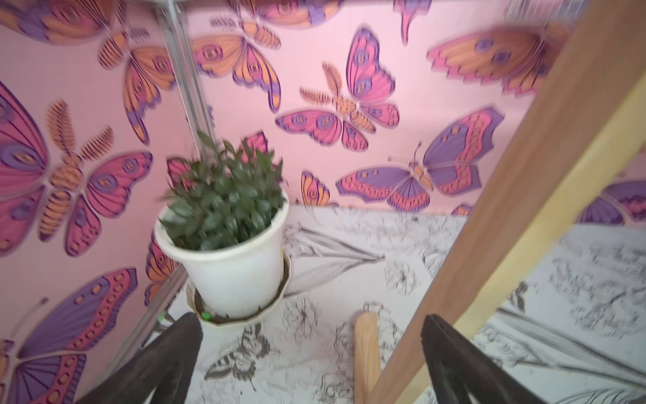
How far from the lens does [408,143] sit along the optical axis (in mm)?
471

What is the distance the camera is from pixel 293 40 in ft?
1.326

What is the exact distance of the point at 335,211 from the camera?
1.706 feet

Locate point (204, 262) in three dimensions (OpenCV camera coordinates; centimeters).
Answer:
(-11.7, 6.5, 24.4)

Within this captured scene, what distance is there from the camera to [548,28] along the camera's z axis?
0.349 metres

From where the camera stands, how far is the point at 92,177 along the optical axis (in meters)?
0.296

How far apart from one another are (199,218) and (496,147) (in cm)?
54.3

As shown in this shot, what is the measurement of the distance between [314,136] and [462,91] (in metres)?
0.286

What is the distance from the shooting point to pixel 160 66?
1.299 ft

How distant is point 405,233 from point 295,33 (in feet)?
1.327

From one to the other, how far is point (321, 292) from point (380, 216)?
220 millimetres

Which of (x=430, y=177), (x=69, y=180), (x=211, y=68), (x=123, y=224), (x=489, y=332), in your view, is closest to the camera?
(x=69, y=180)

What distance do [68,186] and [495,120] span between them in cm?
66.6

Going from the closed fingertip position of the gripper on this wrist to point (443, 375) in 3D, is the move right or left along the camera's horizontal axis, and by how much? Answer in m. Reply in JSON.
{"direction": "right", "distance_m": 0.048}

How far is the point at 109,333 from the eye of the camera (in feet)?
1.079

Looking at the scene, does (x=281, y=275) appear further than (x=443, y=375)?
Yes

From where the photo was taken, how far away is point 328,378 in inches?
10.54

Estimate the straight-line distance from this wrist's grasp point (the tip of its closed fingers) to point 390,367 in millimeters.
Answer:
119

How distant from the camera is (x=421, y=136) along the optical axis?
1.512 ft

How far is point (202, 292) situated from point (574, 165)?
353 mm

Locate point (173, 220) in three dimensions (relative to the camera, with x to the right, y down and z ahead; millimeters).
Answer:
(-161, 24, 264)

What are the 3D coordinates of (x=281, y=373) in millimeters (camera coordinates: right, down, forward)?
(-38, 199, 274)

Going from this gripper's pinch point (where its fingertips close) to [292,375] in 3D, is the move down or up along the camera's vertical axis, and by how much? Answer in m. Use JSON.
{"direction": "down", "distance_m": 0.149}

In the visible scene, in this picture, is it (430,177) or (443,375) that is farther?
(430,177)

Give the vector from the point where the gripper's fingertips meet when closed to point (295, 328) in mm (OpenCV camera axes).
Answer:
(-25, 119, 220)

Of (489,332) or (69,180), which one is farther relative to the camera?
(489,332)

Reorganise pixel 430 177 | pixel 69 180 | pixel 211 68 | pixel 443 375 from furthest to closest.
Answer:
pixel 430 177 > pixel 211 68 > pixel 69 180 > pixel 443 375
